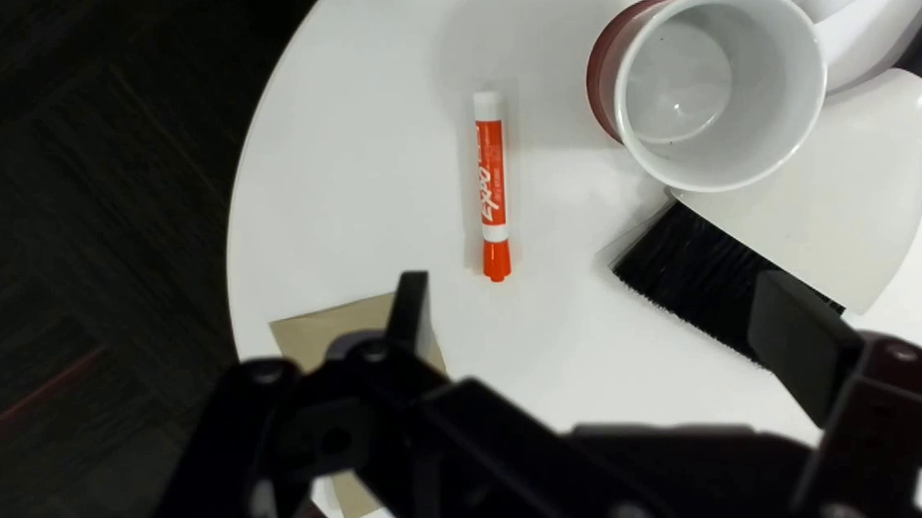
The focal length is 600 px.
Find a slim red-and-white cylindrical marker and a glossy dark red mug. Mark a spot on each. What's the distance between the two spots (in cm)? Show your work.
Slim red-and-white cylindrical marker: at (490, 185), depth ≈ 36.9 cm
Glossy dark red mug: at (708, 84), depth ≈ 35.8 cm
Gap in the image plane ≈ 14.2 cm
Depth gap = 36.9 − 35.8 = 1.1 cm
Straight-line distance = √(gap in the image plane² + depth gap²) = √(14.2² + 1.1²) = 14.2 cm
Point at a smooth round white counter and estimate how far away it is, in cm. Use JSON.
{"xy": [349, 174], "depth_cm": 37.2}
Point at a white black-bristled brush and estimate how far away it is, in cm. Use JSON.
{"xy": [839, 182], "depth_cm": 36.0}
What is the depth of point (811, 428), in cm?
44.5
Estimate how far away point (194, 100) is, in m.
1.066
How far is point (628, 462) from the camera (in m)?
0.087
